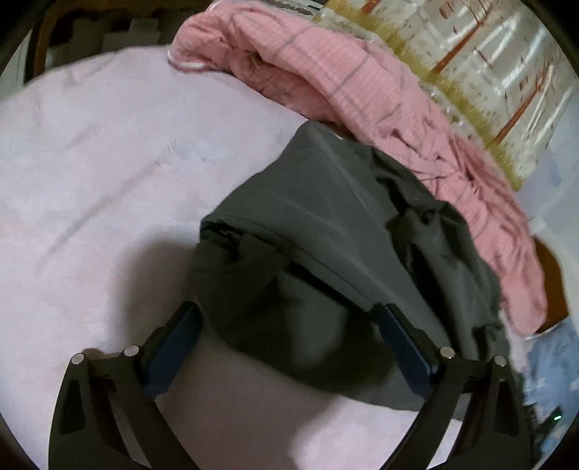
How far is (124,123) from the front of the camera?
147mm

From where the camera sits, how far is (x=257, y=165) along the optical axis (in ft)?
0.657

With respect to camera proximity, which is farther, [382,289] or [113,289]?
[382,289]

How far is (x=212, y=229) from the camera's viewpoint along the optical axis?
0.363 feet

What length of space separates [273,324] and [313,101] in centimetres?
38.3

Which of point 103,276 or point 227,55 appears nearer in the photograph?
point 103,276

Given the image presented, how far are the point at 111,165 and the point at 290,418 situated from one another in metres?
0.200

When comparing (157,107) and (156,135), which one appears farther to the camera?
(157,107)

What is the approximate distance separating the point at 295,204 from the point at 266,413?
0.378 ft

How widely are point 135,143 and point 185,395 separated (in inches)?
7.33

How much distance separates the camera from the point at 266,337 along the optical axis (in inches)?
4.10

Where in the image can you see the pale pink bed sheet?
[94, 174]

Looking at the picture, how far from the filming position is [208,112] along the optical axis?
22.3 centimetres

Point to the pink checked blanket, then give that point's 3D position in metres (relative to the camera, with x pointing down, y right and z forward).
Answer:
(366, 94), at (-0.256, 0.136, 0.308)

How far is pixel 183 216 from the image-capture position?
13.0 centimetres

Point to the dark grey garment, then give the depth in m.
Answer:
(337, 260), 0.110 m

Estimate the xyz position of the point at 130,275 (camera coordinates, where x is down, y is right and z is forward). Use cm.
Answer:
(1.7, -8.1, 9.3)

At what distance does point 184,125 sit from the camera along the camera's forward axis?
0.616 ft

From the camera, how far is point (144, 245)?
0.347 feet

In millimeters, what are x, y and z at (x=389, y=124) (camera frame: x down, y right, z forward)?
(-227, 196, 355)
